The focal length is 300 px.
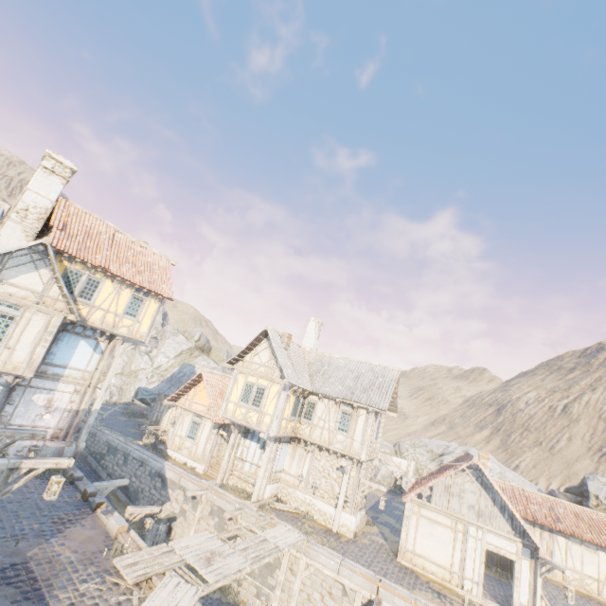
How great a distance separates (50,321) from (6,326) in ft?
4.96

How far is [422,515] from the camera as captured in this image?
15961 millimetres

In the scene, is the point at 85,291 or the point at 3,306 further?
the point at 85,291

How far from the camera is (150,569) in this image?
9.51m

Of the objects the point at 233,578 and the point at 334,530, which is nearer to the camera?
the point at 233,578

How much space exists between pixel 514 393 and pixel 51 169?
95.6 metres

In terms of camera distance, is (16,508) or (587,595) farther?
(587,595)

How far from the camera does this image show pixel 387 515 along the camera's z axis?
22.7 m

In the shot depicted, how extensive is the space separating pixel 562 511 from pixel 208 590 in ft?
81.9

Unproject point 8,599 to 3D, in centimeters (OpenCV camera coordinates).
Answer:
(-725, 729, 745)

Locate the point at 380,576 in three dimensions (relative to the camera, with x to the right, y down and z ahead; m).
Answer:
(3.44, 12.18, 13.51)

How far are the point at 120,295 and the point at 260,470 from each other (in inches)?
509

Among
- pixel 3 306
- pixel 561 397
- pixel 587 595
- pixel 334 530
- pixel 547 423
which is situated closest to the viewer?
pixel 3 306

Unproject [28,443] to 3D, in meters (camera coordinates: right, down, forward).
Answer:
(-13.25, 6.80, 14.65)

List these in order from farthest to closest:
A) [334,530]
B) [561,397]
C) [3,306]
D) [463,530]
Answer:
[561,397]
[334,530]
[463,530]
[3,306]

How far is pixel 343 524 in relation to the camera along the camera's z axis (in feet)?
56.5

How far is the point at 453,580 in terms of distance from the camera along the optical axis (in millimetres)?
14586

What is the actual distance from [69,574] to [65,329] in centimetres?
1102

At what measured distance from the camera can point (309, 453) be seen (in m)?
19.6

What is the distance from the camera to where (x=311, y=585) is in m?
13.8

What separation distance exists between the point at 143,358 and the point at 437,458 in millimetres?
43338

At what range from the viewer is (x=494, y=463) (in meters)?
36.8

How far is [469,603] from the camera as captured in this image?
533 inches
